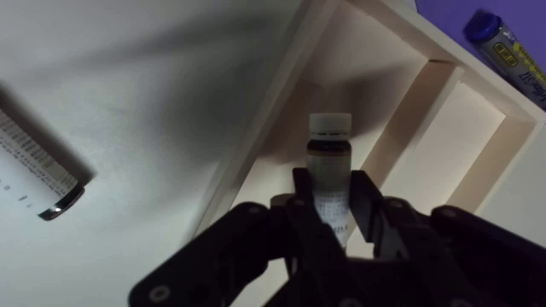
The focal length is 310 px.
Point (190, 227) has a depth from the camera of 20.4 cm.
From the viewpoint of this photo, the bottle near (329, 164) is 15.5 cm away.
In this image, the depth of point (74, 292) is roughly 19.9 cm.
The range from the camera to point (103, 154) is 17.4 cm.
